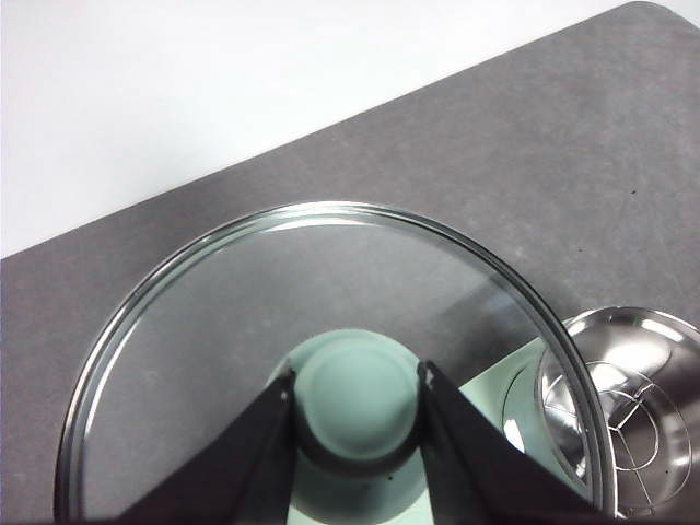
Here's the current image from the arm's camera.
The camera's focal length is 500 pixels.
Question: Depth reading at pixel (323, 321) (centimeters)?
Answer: About 49.0 cm

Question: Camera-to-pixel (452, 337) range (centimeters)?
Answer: About 49.4 cm

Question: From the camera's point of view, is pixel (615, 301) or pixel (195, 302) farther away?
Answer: Pixel (615, 301)

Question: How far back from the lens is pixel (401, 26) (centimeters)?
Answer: About 60.0 cm

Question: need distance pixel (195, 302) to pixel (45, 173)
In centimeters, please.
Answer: About 19.7 cm

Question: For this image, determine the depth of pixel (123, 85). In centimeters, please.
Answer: About 45.6 cm

